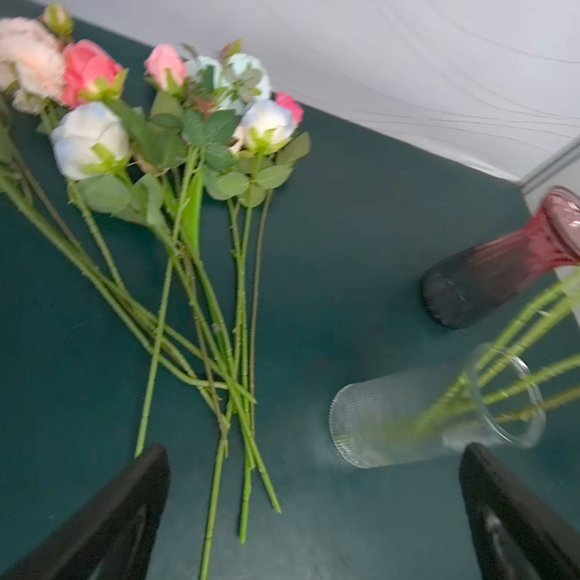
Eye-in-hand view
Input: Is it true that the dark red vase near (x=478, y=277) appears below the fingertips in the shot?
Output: no
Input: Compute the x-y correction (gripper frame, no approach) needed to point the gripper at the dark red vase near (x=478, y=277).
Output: right 0.221 metres and down 0.103 metres
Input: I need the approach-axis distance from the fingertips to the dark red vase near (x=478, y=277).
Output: ~0.328 metres
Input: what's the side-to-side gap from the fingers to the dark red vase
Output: right 0.221 metres
